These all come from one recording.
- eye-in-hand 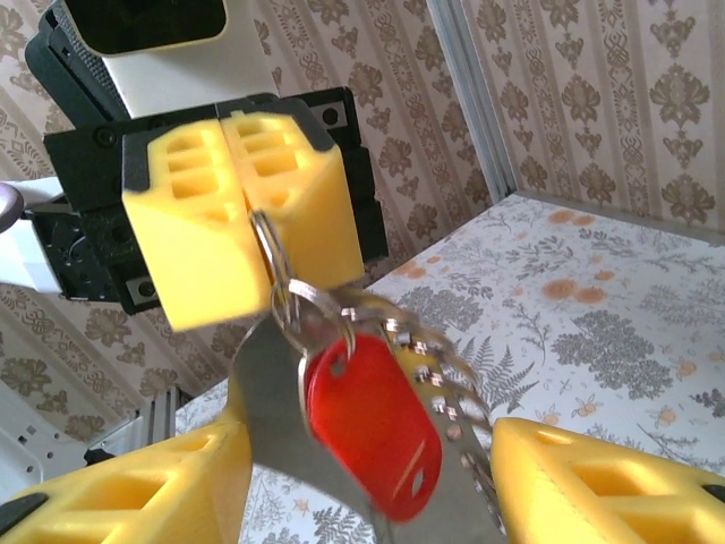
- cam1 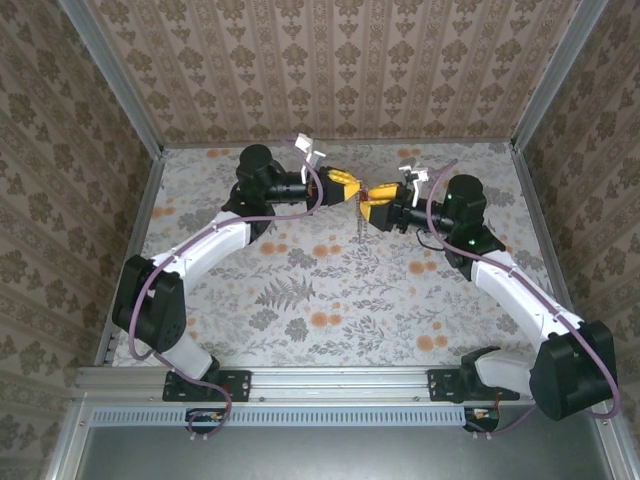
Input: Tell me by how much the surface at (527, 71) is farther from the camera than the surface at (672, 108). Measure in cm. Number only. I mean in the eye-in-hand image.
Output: 16.9
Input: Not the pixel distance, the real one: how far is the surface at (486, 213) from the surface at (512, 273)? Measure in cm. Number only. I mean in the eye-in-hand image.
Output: 20.9
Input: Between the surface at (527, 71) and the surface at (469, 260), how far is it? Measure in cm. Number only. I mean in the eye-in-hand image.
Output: 30.7
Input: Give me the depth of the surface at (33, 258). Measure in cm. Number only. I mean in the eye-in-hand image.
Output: 23.4
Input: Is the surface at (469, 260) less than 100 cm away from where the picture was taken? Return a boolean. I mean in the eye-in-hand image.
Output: True
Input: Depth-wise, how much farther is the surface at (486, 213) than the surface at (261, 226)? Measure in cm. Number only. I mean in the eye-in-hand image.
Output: 72.6
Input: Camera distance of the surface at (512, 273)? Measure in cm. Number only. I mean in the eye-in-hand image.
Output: 63.2
